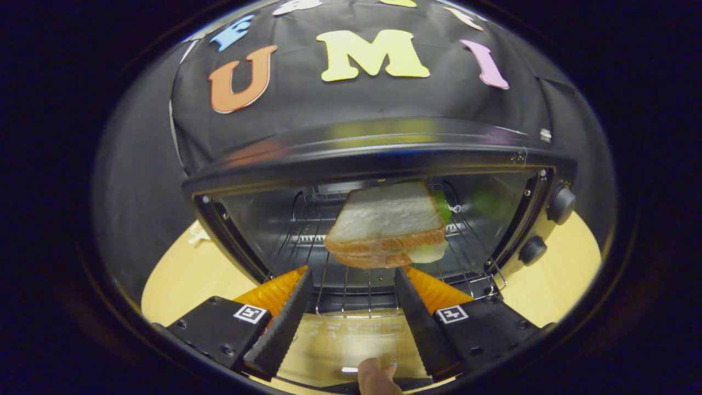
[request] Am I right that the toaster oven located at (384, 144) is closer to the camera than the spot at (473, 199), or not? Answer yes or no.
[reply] Yes
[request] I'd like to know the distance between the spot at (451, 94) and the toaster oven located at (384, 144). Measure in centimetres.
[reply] Around 55.7 centimetres
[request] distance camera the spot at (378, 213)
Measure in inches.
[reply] Around 6.4 inches
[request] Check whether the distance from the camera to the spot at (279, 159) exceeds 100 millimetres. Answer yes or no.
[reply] No
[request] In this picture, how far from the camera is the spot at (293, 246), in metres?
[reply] Around 0.216 metres
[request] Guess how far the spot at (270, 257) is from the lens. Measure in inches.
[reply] Around 6.5 inches
